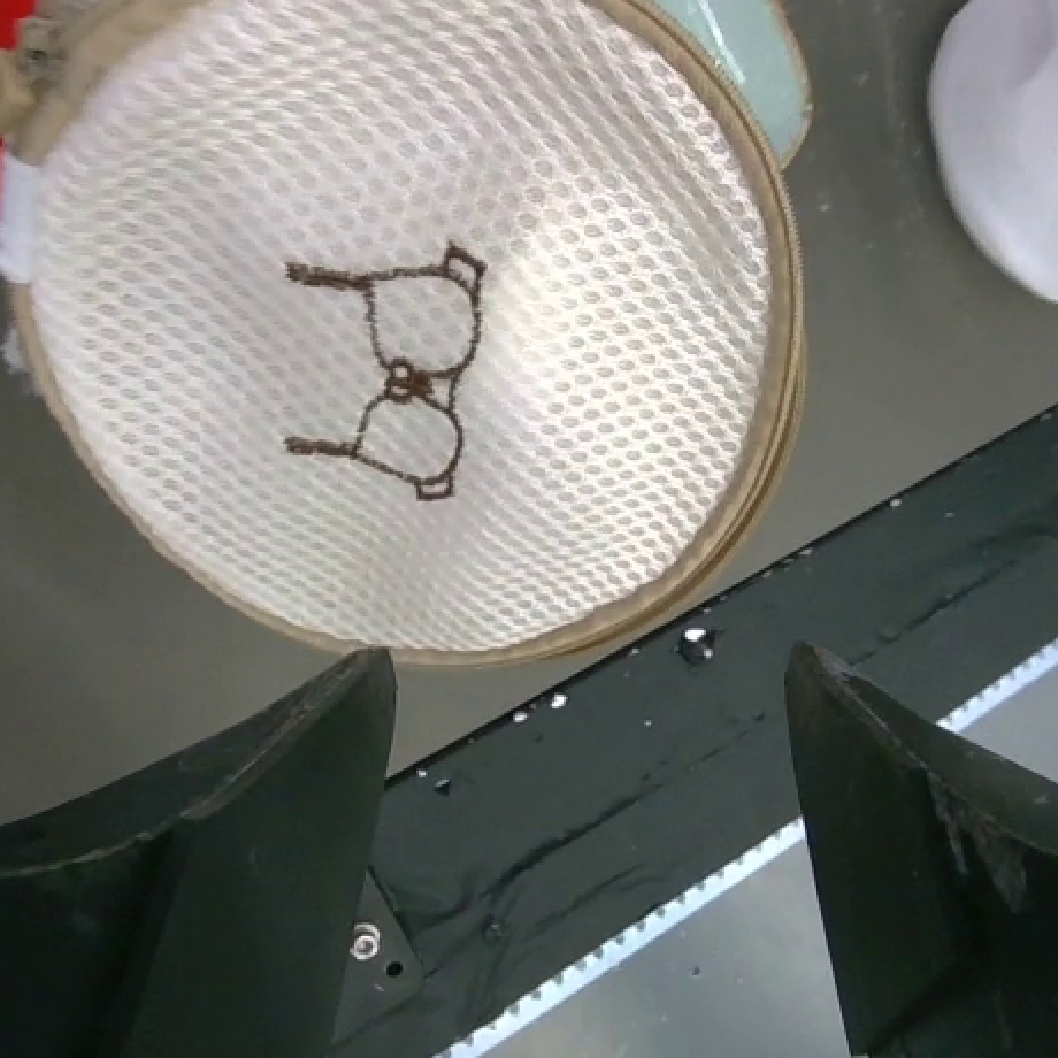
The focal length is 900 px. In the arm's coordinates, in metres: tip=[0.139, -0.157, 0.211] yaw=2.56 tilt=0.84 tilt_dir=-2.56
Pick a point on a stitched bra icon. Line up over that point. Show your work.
Stitched bra icon: at (408, 438)
Going straight down, the gripper lands at: (461, 600)
Error right in the image ≈ -0.016 m
Error up in the image ≈ 0.039 m
Image right, in the arm's axes = (cos(yaw), sin(yaw)) = (cos(2.56), sin(2.56)) = (-0.836, 0.549)
Image up, in the arm's axes = (-sin(yaw), cos(yaw)) = (-0.549, -0.836)
Move = error right × image right + error up × image up = -0.016 × (-0.836, 0.549) + 0.039 × (-0.549, -0.836) = (-0.008, -0.041) m
Target = tip + move = (0.139, -0.157) + (-0.008, -0.041) = (0.131, -0.198) m
Distance to move = √((-0.008)² + (-0.041)²) = 0.042 m
Lined up before moving (within 0.02 m)? 0.042 ≥ 0.02, so no
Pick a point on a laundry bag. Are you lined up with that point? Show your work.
Laundry bag: at (408, 297)
Going straight down, the gripper lands at: (461, 600)
Error right in the image ≈ -0.018 m
Error up in the image ≈ 0.066 m
Image right, in the arm's axes = (cos(yaw), sin(yaw)) = (cos(2.56), sin(2.56)) = (-0.836, 0.549)
Image up, in the arm's axes = (-sin(yaw), cos(yaw)) = (-0.549, -0.836)
Move = error right × image right + error up × image up = -0.018 × (-0.836, 0.549) + 0.066 × (-0.549, -0.836) = (-0.021, -0.065) m
Target = tip + move = (0.139, -0.157) + (-0.021, -0.065) = (0.118, -0.222) m
Distance to move = √((-0.021)² + (-0.065)²) = 0.068 m
Lined up (within 0.02 m)? 0.068 ≥ 0.02, so no
